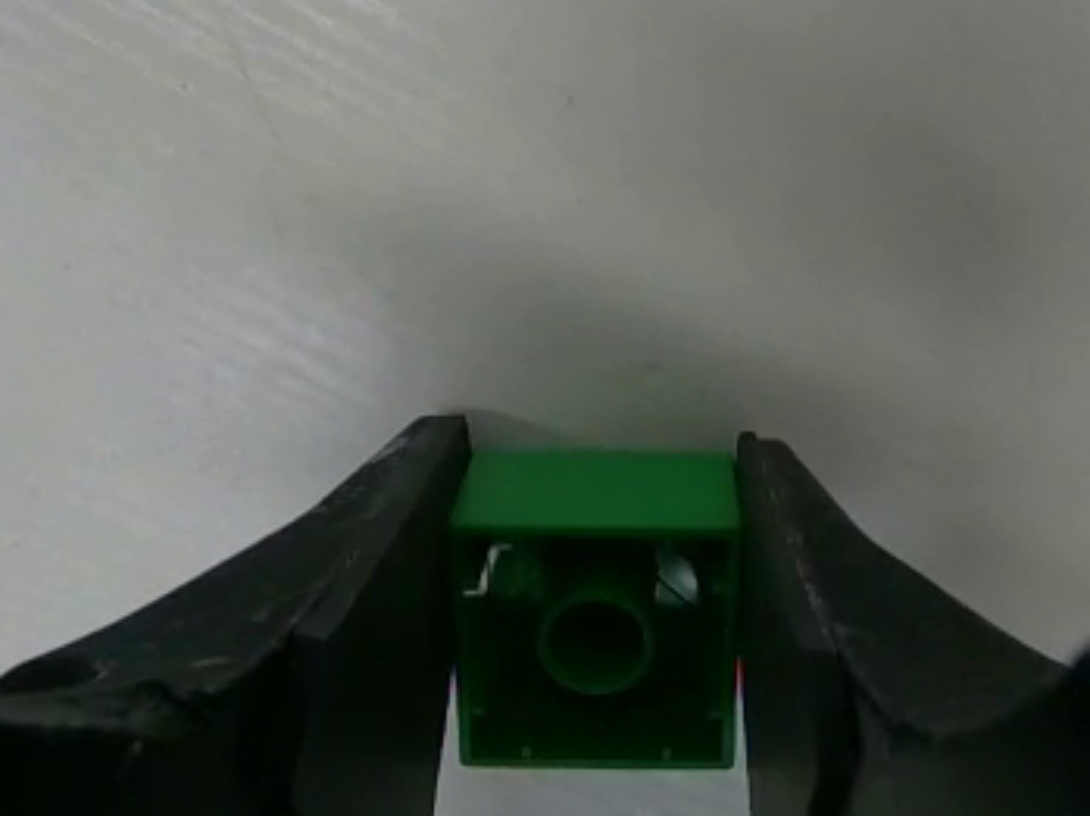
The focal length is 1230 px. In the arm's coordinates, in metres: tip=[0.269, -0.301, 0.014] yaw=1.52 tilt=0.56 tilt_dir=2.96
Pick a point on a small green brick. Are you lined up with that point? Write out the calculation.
Small green brick: pixel (594, 639)
Going straight down, the gripper lands at: (596, 458)
Gap right in the picture: about -0.001 m
Gap up in the picture: about -0.011 m
Picture right, in the arm's axes = (cos(yaw), sin(yaw)) = (cos(1.52), sin(1.52)) = (0.051, 0.999)
Picture up, in the arm's axes = (-sin(yaw), cos(yaw)) = (-0.999, 0.051)
Move = gap right * picture right + gap up * picture up = -0.001 * (0.051, 0.999) + (-0.011) * (-0.999, 0.051) = (0.011, -0.002) m
Target = tip + move = (0.269, -0.301) + (0.011, -0.002) = (0.280, -0.303) m
Distance to move = sqrt(0.011^2 + (-0.002)^2) = 0.011 m
Lined up (within 0.02 m)? 0.011 < 0.02, so yes
